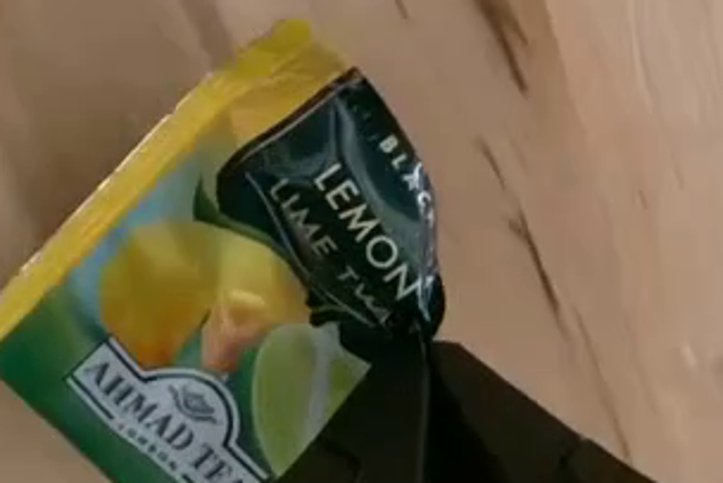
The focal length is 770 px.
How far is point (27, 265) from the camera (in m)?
0.109
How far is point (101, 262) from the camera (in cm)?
10.7
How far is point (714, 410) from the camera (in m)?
0.131
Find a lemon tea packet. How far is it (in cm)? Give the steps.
Pixel: (191, 324)
Opposite edges: (83, 451), (396, 122)
Apparent size = sqrt((396 - 83)**2 + (451 - 122)**2) = 454 px
Actual size ~ 6.6 cm
Distance = focal length * actual size / apparent size = 770 * 6.6 / 454 = 11.2 cm
